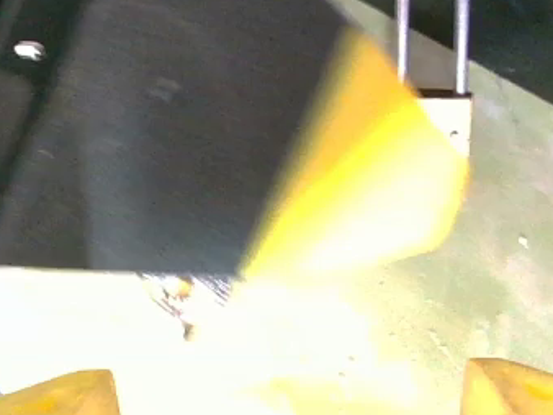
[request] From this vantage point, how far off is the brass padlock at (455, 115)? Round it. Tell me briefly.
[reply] In camera coordinates, the brass padlock at (455, 115) has a depth of 9 inches.
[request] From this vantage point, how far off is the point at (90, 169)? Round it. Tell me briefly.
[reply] In camera coordinates, the point at (90, 169) has a depth of 3 inches.
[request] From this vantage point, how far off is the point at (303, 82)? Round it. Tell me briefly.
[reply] In camera coordinates, the point at (303, 82) has a depth of 3 inches.
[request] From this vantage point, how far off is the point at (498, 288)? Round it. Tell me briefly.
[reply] In camera coordinates, the point at (498, 288) has a depth of 9 inches.
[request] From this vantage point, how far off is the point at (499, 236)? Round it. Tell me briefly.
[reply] In camera coordinates, the point at (499, 236) has a depth of 9 inches.
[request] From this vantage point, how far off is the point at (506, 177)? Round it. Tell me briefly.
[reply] In camera coordinates, the point at (506, 177) has a depth of 9 inches.
